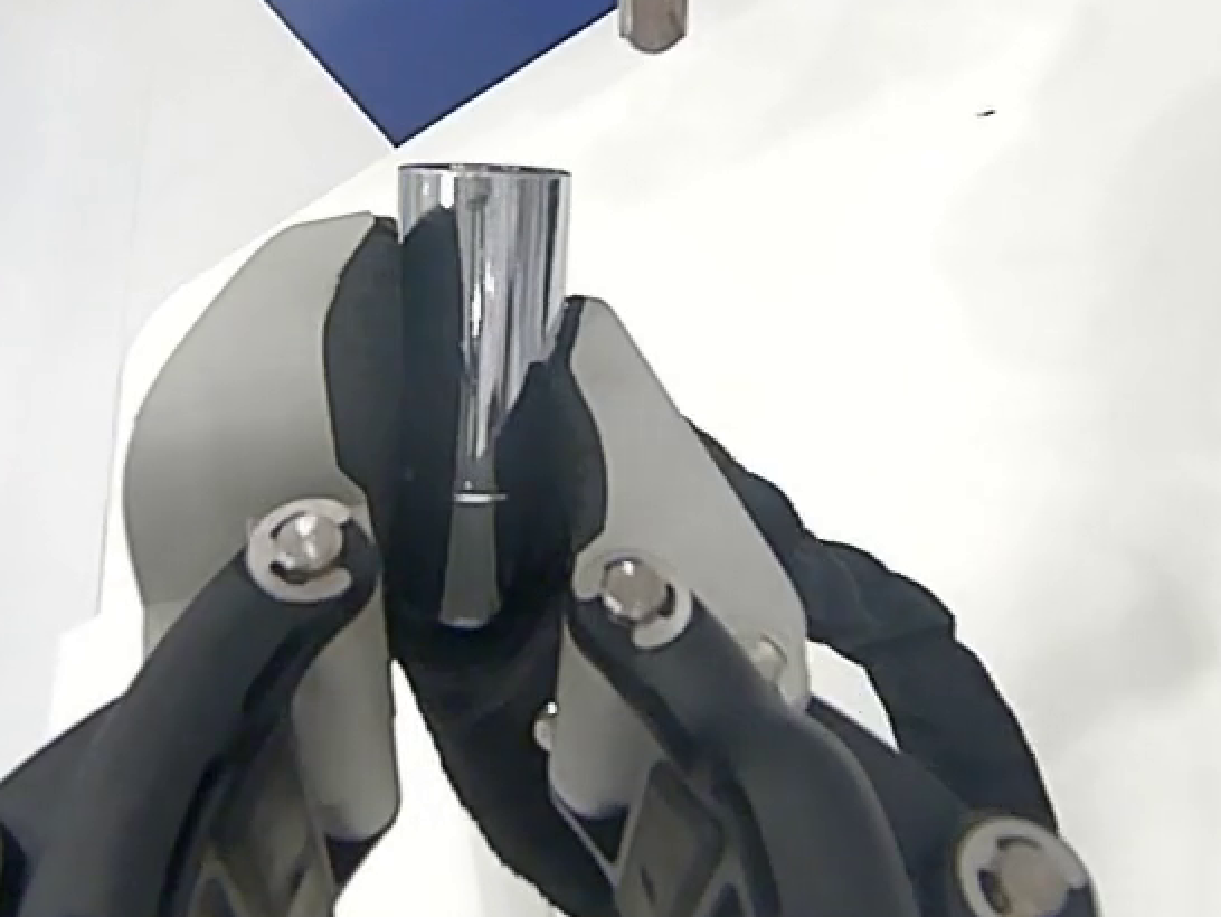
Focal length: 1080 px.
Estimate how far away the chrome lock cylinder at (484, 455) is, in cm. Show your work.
Real size ≈ 4.8 cm
Edges: (484, 166), (484, 625)
Apparent size = 625 - 166 = 459 px
Distance from the camera = focal length * real size / apparent size = 1080 * 4.8 / 459 = 11.3 cm
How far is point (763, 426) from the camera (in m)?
0.407
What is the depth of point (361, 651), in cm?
8.2
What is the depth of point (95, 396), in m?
1.873
